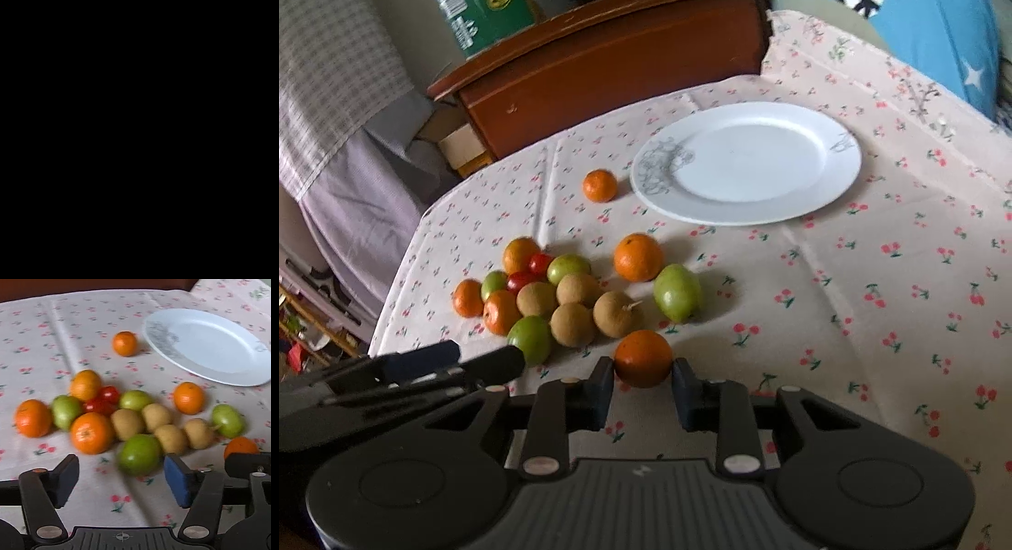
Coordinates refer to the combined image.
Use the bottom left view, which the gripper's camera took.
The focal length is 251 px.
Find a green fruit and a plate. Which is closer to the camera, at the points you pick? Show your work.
Green fruit: pixel (140, 453), depth ≈ 17.5 cm
Plate: pixel (207, 344), depth ≈ 34.4 cm
Compare the depths: 17.5 < 34.4
Closer to the camera: green fruit
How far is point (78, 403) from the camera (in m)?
0.209
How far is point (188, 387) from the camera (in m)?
0.233
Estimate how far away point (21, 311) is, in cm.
36.3
